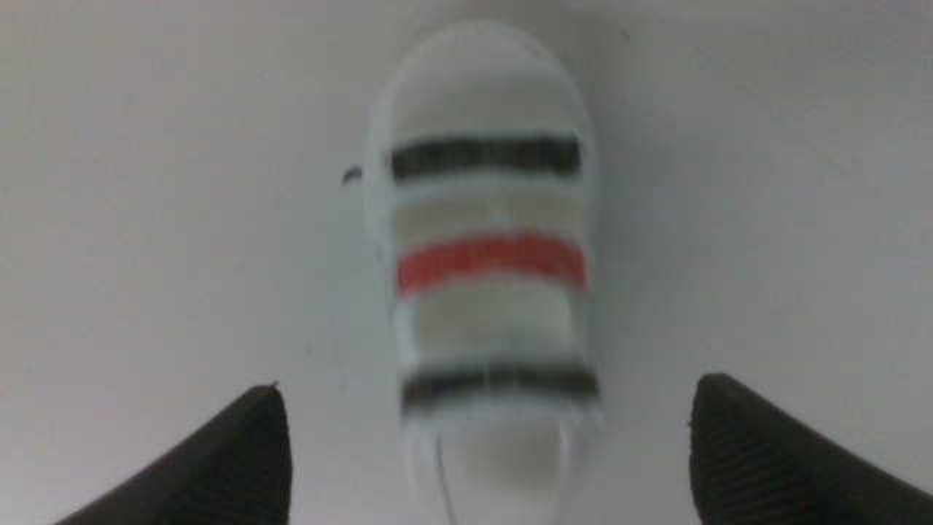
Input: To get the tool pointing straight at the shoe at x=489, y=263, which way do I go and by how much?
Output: 0.0 inches right, then 0.8 inches up
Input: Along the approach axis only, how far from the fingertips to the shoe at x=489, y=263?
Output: 1.3 inches
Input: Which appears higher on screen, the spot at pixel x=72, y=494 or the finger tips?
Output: the finger tips
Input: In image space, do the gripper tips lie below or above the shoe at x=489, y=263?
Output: below
